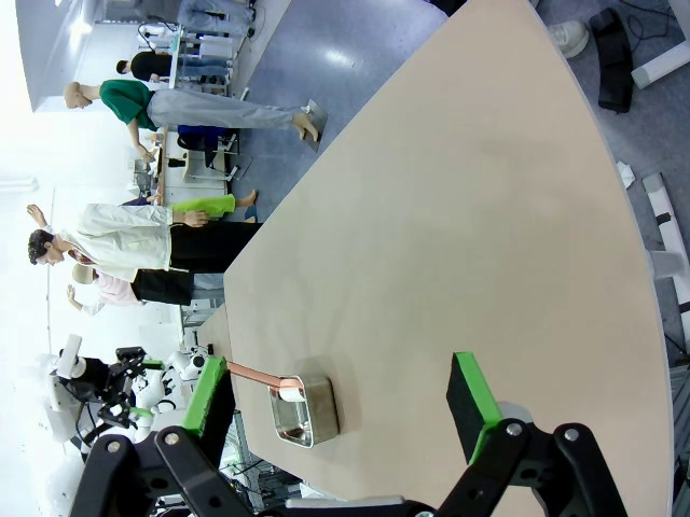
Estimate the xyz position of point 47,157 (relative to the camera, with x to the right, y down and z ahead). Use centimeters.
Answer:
(-404.8, -147.6, 406.6)

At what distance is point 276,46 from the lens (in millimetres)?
3200

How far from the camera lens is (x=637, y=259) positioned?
23.6 centimetres

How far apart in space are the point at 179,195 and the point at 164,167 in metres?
0.514

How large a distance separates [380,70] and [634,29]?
132.7 centimetres

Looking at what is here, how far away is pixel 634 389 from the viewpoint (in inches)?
9.17

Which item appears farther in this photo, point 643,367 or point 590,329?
point 590,329

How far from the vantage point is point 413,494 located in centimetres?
45.5

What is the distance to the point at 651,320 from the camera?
0.225m

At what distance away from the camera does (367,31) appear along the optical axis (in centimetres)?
195.0

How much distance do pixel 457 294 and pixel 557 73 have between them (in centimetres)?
24.4

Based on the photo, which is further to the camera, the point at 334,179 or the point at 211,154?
the point at 211,154

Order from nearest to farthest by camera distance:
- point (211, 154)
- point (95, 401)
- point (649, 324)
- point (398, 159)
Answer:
point (649, 324), point (398, 159), point (95, 401), point (211, 154)

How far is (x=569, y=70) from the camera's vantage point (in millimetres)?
271

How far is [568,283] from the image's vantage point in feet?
0.951

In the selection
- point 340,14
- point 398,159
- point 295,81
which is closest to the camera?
point 398,159

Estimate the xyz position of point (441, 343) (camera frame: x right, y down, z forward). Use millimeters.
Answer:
(106, 85, 421)

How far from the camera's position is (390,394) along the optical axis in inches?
19.74

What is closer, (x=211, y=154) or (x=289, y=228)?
(x=289, y=228)

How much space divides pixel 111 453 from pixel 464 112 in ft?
1.351

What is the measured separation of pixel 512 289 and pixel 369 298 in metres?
0.237

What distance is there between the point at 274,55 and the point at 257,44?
702 mm

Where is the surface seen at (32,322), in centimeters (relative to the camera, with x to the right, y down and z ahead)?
(-423.8, 76.1, 404.4)
